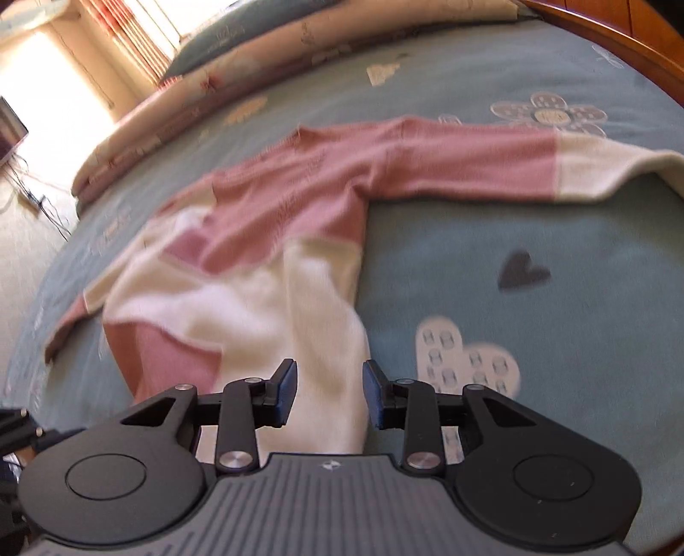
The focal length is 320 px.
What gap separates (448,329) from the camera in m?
0.216

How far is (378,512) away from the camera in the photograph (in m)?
0.043

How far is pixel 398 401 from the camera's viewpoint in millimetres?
97

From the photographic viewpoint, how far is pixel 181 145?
2.690 feet

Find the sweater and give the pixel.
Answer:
(278, 239)

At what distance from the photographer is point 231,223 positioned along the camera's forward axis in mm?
402

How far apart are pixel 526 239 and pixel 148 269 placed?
39.0 centimetres

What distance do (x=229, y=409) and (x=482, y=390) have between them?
0.074 metres

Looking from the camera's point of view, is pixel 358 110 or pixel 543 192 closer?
pixel 543 192

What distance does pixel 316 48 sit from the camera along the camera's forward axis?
691 mm

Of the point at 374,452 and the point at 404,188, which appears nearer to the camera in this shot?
the point at 374,452

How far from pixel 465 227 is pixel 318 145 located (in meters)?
0.263

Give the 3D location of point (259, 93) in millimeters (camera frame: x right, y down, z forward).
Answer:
(-212, -579, 774)

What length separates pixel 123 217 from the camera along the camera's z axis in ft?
2.271

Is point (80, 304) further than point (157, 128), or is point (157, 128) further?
point (157, 128)

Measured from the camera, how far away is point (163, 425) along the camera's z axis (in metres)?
0.064

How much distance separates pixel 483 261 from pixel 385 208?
0.374 ft

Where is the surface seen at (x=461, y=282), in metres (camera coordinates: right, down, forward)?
(0.099, -0.009, 0.230)
